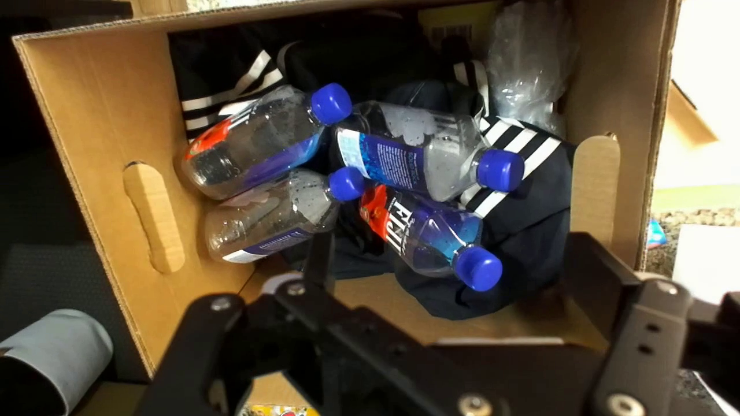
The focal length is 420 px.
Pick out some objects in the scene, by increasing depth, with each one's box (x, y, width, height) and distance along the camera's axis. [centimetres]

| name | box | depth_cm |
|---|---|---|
| plastic water bottle | [332, 102, 192, 99] | 32.2 |
| cardboard box | [14, 0, 664, 404] | 33.8 |
| plastic water bottle | [360, 185, 142, 106] | 34.3 |
| plastic water bottle | [182, 84, 170, 116] | 35.9 |
| clear plastic bag | [486, 0, 92, 138] | 36.5 |
| plastic water bottle | [205, 168, 160, 95] | 40.4 |
| white paper sheet | [673, 225, 67, 79] | 42.6 |

